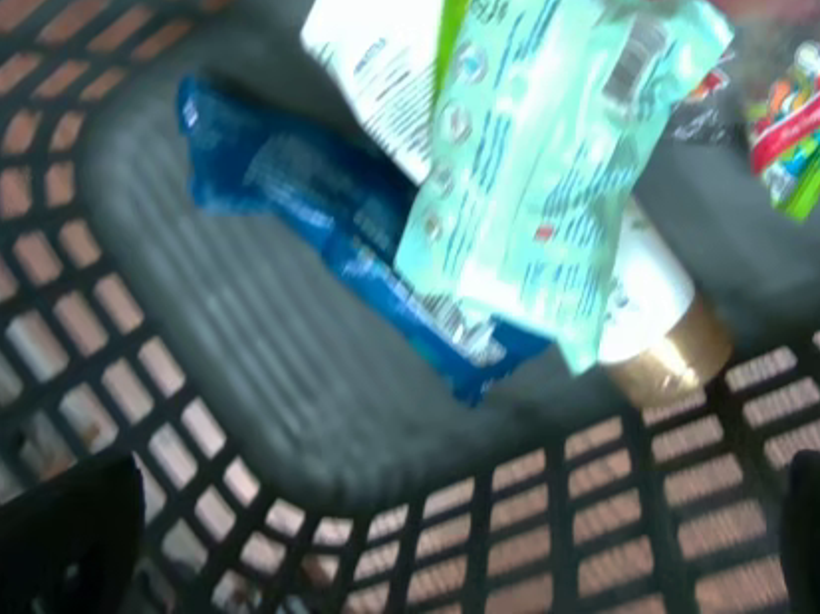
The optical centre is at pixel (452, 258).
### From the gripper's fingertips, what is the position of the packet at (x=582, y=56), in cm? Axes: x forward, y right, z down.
8.8, 3.9, -9.1

